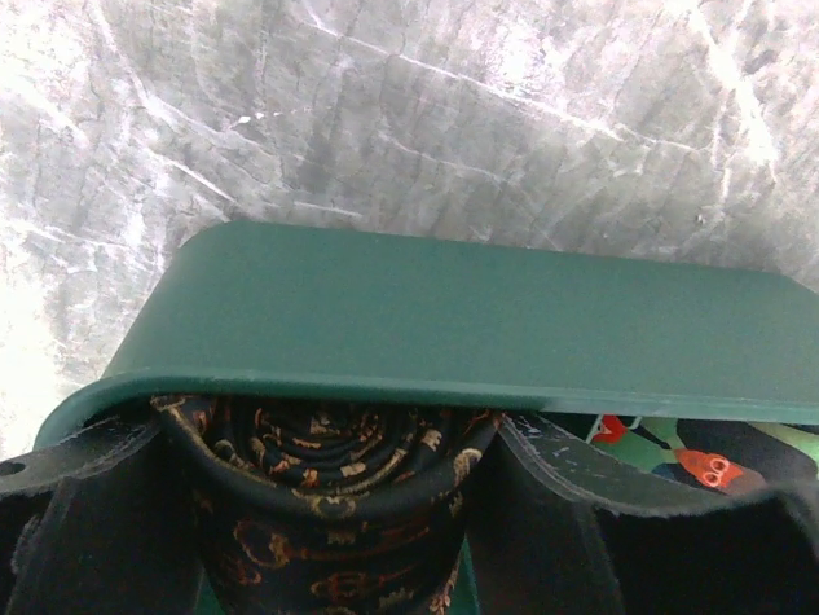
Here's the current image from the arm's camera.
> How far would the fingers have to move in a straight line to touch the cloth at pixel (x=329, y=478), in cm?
5.2
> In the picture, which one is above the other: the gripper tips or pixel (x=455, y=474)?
the gripper tips
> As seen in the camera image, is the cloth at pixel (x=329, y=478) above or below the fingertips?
below
